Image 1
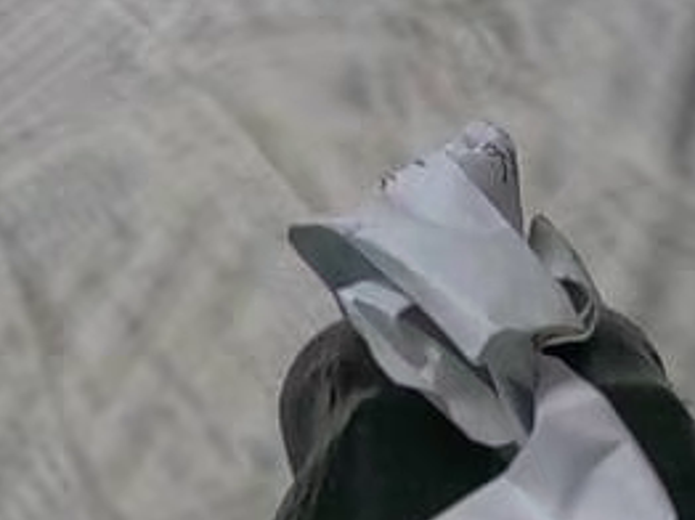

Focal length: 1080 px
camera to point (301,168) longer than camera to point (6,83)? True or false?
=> False.
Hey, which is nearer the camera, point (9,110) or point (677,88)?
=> Weighing point (9,110) against point (677,88) for camera distance, the nearer is point (677,88).
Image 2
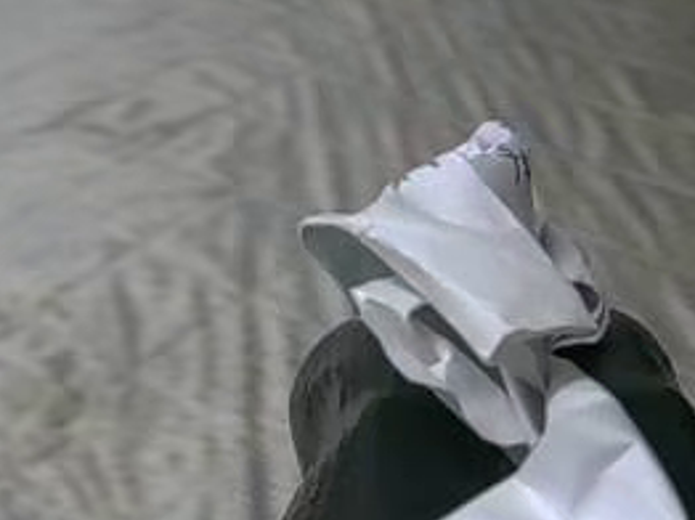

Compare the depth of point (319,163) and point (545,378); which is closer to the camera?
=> For point (319,163) versus point (545,378), closer to the camera is point (545,378).
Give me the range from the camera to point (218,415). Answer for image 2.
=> Along the camera's viewing axis, point (218,415) is 59.8 cm out.
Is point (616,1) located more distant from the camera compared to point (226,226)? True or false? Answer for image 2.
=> True.
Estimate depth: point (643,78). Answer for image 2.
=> The range from the camera to point (643,78) is 91.6 cm.
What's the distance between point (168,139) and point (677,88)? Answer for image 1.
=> Going straight from point (168,139) to point (677,88) covers 19.1 cm.
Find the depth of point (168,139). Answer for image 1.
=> The depth of point (168,139) is 42.4 cm.
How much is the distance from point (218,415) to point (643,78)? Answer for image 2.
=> Point (643,78) lies at a distance from point (218,415) of about 51.3 cm.
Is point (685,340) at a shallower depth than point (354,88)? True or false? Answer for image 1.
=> True.
